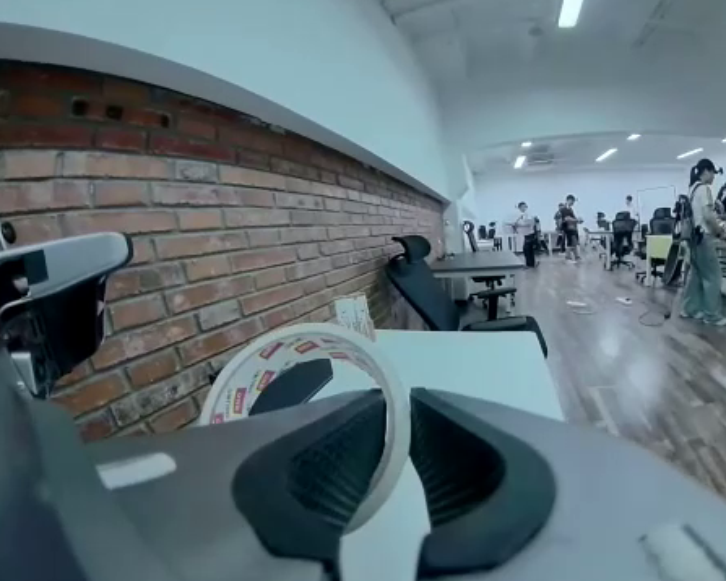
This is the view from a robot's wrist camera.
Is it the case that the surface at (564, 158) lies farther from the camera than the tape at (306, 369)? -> yes
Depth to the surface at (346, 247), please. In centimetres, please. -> 108.6
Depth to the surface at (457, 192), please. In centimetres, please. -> 291.9
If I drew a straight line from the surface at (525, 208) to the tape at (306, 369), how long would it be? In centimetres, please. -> 572.5
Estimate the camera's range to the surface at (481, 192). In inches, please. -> 193.9
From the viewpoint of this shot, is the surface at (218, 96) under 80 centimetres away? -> yes
